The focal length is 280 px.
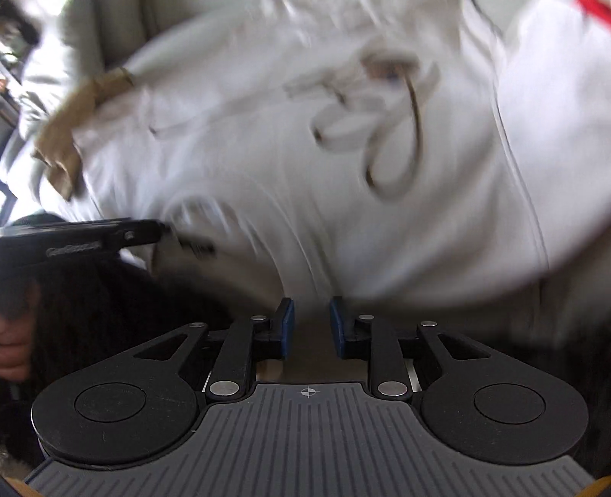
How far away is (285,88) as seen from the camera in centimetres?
21.6

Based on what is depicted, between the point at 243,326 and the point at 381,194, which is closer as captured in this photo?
the point at 243,326

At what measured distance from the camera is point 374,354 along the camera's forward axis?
0.073 metres

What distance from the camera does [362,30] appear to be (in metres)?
0.249

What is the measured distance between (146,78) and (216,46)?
0.521 ft

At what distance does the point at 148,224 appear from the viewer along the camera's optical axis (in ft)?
0.580

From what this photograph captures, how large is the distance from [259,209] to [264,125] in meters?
0.074

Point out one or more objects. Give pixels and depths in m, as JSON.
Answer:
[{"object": "shirt", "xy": [343, 190], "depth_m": 0.151}]

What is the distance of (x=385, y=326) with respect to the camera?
0.293 ft

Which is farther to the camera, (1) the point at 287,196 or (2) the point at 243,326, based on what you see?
(1) the point at 287,196

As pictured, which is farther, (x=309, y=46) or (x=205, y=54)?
(x=205, y=54)

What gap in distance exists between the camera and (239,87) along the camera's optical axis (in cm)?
24.1

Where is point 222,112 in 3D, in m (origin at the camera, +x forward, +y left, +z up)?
(0.224, 0.081, 0.117)

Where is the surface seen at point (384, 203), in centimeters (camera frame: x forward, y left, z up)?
(14.3, -3.6, 2.1)

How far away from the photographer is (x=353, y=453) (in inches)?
1.56

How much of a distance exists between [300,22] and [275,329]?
1.282ft

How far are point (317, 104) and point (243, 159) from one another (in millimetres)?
67

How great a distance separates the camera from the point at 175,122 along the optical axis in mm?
242
